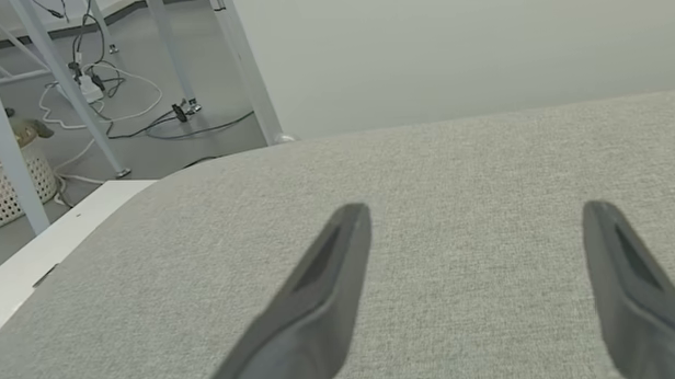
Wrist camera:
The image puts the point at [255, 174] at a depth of 44.9 cm.
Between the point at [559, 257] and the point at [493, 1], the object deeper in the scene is the point at [493, 1].
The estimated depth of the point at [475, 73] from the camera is 64.2 cm.
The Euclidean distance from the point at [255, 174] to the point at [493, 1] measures 34.2 cm.
